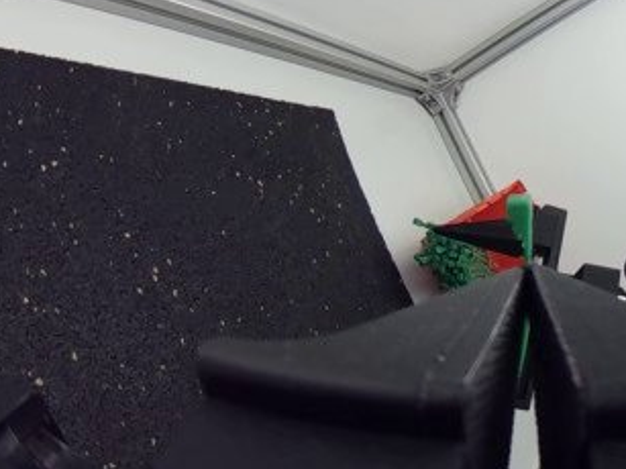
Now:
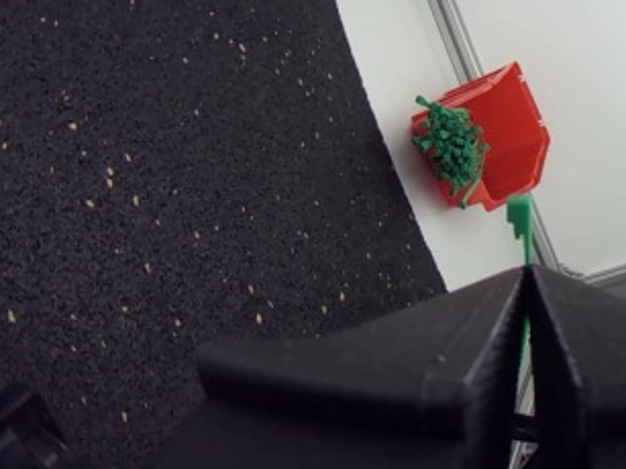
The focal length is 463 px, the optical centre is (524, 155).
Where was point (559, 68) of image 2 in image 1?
[565, 180]
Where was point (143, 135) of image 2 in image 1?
[181, 247]
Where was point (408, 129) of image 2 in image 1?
[417, 250]
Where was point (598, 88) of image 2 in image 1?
[602, 194]
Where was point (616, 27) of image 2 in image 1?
[612, 134]
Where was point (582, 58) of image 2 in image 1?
[584, 168]
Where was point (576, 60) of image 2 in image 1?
[578, 171]
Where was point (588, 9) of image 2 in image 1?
[583, 121]
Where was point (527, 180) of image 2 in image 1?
hidden
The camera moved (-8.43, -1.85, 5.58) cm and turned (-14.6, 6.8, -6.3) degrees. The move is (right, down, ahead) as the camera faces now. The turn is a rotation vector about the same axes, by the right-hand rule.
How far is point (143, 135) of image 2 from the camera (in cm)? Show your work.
Same point in image 1: (181, 247)
Lens distortion: too large to triangulate
Estimated depth ~ 20.7 cm
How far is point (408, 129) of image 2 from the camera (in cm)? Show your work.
Same point in image 1: (417, 250)
Lens distortion: small
With the camera's turn undone = (417, 250) rotated by (14.6, -6.8, 6.3) degrees = (356, 116)
Parallax in x = 356 - 408 = -52 px
Pixels from centre = 356 - 524 = -168 px
Depth = (focal length * move right - pixels from centre * move ahead) / parallax = (463 * (-8.43) - (-168) * 5.58) / (-52) = (-3903.09 - (-937.44)) / (-52) = -2965.65 / (-52) = 57.0 cm
